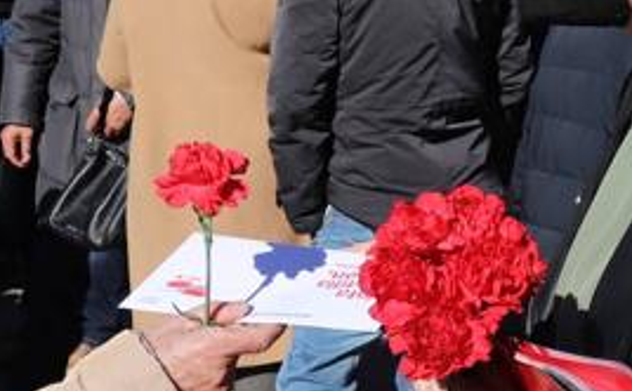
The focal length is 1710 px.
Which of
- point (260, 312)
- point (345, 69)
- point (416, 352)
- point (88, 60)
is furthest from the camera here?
point (88, 60)

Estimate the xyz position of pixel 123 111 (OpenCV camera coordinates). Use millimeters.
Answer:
(-561, -244, 4958)

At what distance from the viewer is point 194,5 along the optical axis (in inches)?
172

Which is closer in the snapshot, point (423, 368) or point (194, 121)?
point (423, 368)

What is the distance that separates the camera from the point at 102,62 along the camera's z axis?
464 cm

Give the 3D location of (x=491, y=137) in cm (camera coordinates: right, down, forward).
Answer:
(44, -15, 429)

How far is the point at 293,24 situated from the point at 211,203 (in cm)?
169

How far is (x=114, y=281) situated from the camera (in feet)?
17.7

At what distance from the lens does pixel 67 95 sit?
207 inches

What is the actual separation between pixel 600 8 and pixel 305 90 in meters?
2.11

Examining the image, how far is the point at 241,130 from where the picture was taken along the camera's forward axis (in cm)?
441

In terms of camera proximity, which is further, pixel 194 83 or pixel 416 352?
pixel 194 83

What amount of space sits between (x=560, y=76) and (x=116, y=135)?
5.12ft

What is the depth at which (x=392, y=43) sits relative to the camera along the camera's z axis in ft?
13.2

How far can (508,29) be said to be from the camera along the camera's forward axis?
4285 millimetres

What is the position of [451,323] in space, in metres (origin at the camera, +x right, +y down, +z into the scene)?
(0.13, 0.12, 1.62)

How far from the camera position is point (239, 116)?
4413 millimetres

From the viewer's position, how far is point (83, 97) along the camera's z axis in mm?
5211

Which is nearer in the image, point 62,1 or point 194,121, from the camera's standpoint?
point 194,121

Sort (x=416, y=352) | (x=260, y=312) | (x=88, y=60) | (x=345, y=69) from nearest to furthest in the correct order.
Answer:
(x=416, y=352), (x=260, y=312), (x=345, y=69), (x=88, y=60)

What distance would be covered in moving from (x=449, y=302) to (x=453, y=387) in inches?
6.1

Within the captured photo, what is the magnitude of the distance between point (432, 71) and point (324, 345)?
2.27ft

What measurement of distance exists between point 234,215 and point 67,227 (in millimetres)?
664
